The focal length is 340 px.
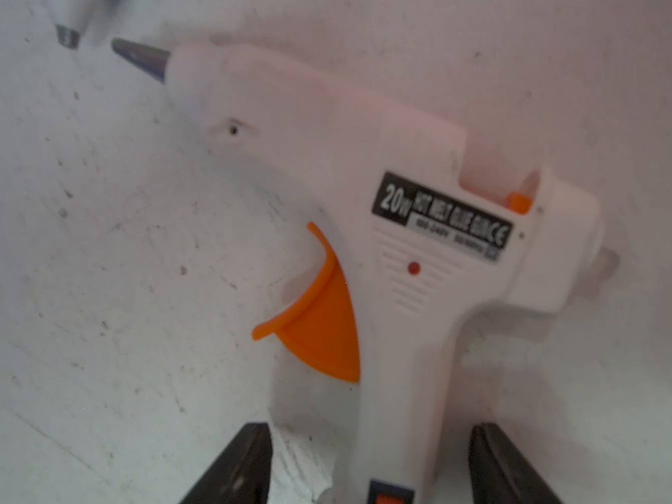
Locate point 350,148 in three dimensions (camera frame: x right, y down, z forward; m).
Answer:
(0.004, -0.022, 0.076)

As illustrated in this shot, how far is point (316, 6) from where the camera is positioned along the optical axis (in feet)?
0.30

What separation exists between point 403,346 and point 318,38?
0.260 ft

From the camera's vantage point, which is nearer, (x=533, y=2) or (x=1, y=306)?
(x=533, y=2)

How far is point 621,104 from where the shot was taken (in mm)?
77

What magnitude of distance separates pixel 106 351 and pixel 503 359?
0.13m

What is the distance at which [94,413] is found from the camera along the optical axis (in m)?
0.12

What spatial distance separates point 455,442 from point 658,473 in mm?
56

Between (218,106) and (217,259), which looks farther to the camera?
(217,259)

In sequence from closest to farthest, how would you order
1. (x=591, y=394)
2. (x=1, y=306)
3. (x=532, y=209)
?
(x=532, y=209), (x=591, y=394), (x=1, y=306)

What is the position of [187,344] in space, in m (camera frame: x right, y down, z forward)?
(-0.046, 0.027, 0.114)

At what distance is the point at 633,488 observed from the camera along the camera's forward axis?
0.09 m

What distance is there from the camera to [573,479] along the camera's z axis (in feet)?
0.29

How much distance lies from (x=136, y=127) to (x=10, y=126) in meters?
0.04

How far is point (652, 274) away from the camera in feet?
0.26

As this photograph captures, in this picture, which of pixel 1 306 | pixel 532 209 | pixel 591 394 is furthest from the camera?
pixel 1 306

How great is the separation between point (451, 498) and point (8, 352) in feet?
0.51

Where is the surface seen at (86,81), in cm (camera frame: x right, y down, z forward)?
(-7.4, -4.8, 11.2)

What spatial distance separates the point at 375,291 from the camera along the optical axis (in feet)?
0.25

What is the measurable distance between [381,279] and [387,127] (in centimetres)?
3.2

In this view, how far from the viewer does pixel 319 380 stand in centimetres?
10.7

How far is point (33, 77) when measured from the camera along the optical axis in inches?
4.58

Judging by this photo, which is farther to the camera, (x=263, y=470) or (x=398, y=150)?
(x=263, y=470)
